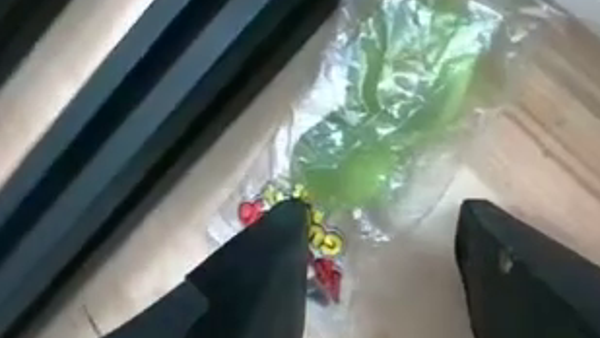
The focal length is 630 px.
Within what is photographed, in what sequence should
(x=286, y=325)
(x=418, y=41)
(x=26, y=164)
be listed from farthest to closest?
(x=26, y=164), (x=418, y=41), (x=286, y=325)

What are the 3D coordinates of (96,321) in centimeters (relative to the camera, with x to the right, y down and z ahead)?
(-4.4, 3.3, 14.2)

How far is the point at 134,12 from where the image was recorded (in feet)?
0.453

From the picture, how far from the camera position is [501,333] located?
3.42 inches

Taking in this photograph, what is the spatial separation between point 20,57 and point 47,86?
0.034 ft

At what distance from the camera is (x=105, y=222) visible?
134 mm

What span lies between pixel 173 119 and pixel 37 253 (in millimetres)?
42

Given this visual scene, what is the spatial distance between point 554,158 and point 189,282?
6.2cm

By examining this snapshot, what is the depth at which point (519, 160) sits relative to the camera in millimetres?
104

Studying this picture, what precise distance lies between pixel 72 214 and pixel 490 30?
87mm

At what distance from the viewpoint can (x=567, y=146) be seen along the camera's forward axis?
10.0cm

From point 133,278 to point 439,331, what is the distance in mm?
67

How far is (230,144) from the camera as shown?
12.8cm

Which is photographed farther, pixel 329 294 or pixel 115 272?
pixel 115 272

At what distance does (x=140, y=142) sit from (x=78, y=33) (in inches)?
1.63

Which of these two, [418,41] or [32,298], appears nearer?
[418,41]

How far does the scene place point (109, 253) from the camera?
0.463ft

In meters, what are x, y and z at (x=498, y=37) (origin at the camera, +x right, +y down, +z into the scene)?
(0.033, -0.022, 0.101)

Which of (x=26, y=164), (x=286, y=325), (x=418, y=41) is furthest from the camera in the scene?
(x=26, y=164)

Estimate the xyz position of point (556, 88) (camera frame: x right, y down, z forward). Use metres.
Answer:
(0.043, -0.013, 0.101)

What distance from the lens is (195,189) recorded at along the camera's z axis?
132 millimetres

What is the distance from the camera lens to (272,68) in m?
0.121
